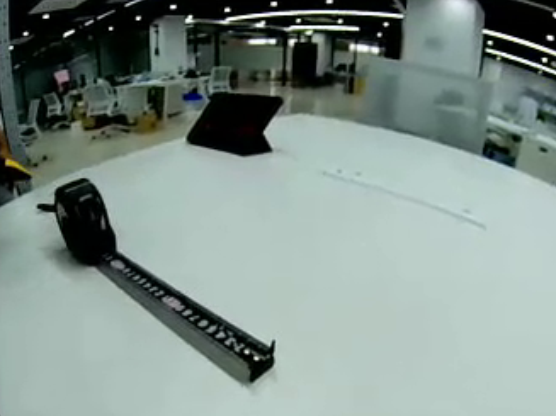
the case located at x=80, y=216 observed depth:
346 millimeters
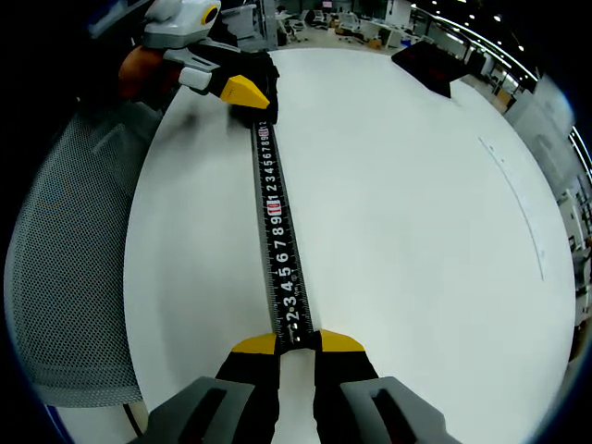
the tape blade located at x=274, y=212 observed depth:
137 millimeters
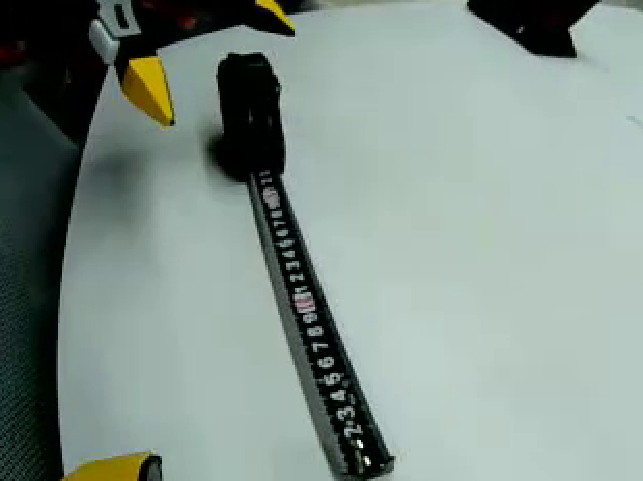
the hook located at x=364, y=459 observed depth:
183 millimeters
